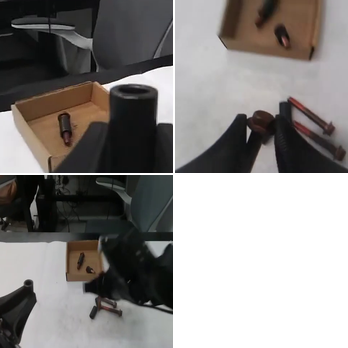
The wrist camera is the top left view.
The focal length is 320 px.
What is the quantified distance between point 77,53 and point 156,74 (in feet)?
3.96

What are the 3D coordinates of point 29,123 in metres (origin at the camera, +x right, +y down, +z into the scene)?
(-0.093, 0.061, 0.561)

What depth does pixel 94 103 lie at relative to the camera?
23.86 inches

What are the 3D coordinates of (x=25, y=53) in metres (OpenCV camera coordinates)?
(-0.446, -0.249, 2.427)

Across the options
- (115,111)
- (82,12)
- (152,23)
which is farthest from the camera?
(82,12)

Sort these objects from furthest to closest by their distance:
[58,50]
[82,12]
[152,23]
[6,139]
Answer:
1. [58,50]
2. [82,12]
3. [152,23]
4. [6,139]

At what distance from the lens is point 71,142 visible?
0.51 meters

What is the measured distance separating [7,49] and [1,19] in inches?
48.05

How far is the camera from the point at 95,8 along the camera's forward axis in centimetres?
150.1

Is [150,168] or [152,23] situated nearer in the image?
[150,168]

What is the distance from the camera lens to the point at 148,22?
3.452 feet

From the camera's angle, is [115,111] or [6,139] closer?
[115,111]

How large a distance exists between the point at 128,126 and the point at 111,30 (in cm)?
115.9

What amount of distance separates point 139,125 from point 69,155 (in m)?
0.03

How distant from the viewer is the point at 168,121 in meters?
0.56

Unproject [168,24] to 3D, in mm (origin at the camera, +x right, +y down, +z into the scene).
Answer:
(254, -194, 973)

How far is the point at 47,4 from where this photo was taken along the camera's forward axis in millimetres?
1342

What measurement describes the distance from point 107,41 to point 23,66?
117.3cm

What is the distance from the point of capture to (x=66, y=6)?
4.664 ft

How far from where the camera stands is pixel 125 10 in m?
1.16

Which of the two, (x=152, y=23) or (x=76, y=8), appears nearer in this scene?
(x=152, y=23)

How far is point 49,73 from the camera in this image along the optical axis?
88.40 inches

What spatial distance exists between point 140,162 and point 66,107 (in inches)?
19.02
